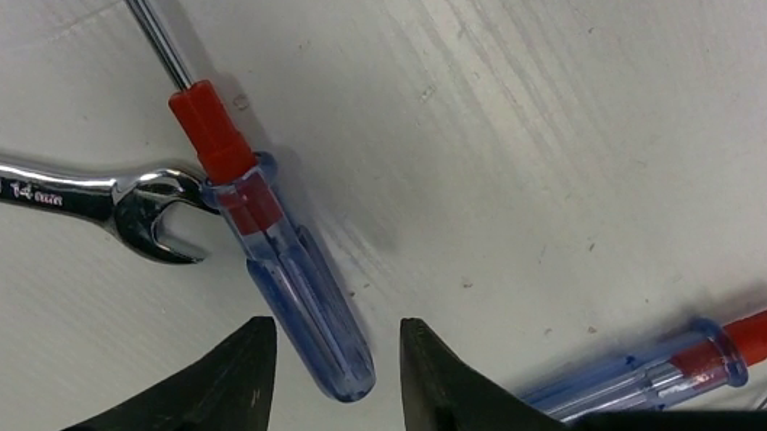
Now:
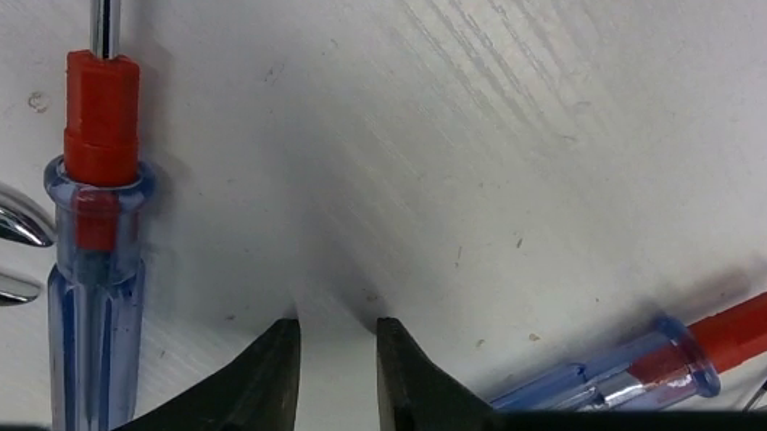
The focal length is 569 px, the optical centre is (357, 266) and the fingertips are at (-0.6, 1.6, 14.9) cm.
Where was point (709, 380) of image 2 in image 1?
[740, 371]
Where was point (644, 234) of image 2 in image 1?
[690, 247]
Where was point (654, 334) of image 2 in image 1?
[691, 333]
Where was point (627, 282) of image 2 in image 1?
[672, 287]
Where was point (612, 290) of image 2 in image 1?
[660, 294]
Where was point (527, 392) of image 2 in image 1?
[580, 378]
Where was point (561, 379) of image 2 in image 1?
[612, 367]
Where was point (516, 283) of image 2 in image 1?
[584, 281]
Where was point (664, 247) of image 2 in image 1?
[703, 261]
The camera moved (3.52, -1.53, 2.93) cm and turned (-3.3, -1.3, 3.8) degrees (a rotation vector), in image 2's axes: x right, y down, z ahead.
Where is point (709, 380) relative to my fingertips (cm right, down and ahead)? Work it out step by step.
Same point in image 1: (740, 371)
Lens distortion: small
Without the rotation = (740, 371) rotated by (3.3, 1.3, -3.8) degrees = (761, 313)
Shift in y = 313 − 380 = -67 px
Pixels from centre = 313 − 266 = 47 px
Depth = (focal length × move down − pixels from centre × move ahead) ÷ shift = (569 × (-1.53) − 47 × 2.93) ÷ (-67) = (-870.57 − 137.71) ÷ (-67) = -1008.28 ÷ (-67) = 15.0 cm
Right of the camera ≈ 9.4 cm
Down from the camera ≈ 3.1 cm
Offset = (right, down, depth) − fingertips = (9.4, 3.1, 15.0) − (-0.6, 1.6, 14.9) = (10.0, 1.5, 0.1) cm
Is that point where the fingertips would close? no
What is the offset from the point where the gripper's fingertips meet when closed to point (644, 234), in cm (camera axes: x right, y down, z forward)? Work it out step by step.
Same point in image 1: (690, 247)
Lens distortion: small
Without the rotation = (690, 247) rotated by (3.3, 1.3, -3.8) degrees = (706, 191)
Shift in x = 706 − 644 = 62 px
Pixels from centre = 706 − 357 = 349 px
Depth = (focal length × move right − pixels from centre × move ahead) ÷ shift = (569 × 3.52 − 349 × 2.93) ÷ 62 = (2002.88 − 1022.57) ÷ 62 = 980.31 ÷ 62 = 15.8 cm
Right of the camera = (x − centre x) × depth ÷ focal length = (644 − 357) × 15.8 ÷ 569 = 8.0 cm
Down from the camera = (y − centre y) × depth ÷ focal length = (234 − 266) × 15.8 ÷ 569 = -0.9 cm
Offset = (right, down, depth) − fingertips = (8.0, -0.9, 15.8) − (-0.6, 1.6, 14.9) = (8.6, -2.5, 0.9) cm
Is that point where the fingertips would close? no
